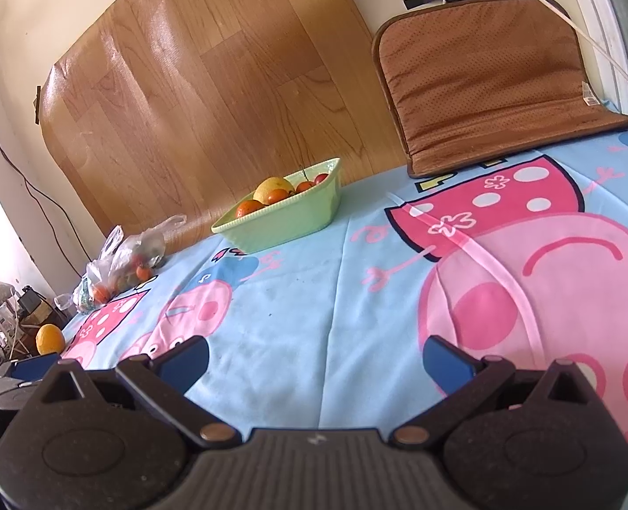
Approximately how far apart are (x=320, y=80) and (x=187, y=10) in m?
0.28

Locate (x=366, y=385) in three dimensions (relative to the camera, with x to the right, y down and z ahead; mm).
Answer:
(30, 74, 175)

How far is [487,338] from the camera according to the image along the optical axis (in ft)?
0.53

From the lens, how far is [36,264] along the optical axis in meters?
0.65

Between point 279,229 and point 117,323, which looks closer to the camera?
point 279,229

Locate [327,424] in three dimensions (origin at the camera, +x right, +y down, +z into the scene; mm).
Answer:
(7, 93, 164)

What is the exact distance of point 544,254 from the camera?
0.19 metres

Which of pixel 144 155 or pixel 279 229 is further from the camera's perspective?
pixel 144 155

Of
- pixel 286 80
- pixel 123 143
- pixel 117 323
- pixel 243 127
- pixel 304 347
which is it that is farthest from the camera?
pixel 123 143

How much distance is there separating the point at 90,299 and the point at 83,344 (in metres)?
0.16

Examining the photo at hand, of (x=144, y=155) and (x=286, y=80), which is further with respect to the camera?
(x=144, y=155)

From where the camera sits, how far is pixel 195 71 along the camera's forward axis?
48.7cm

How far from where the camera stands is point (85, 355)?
39.1 cm

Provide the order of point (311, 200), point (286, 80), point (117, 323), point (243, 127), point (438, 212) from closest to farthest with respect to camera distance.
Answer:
point (438, 212) → point (311, 200) → point (117, 323) → point (286, 80) → point (243, 127)

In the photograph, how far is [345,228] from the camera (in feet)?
1.21

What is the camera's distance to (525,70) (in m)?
0.39

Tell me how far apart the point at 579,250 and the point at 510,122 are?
35.8cm

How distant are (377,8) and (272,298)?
46.8 cm

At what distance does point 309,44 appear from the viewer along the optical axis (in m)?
0.44

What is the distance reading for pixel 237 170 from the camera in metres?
0.60

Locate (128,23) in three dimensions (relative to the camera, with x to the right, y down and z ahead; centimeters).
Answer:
(-36.1, -45.4, 44.3)

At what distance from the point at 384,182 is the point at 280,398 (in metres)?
0.35

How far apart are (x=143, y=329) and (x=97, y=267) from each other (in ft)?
1.00
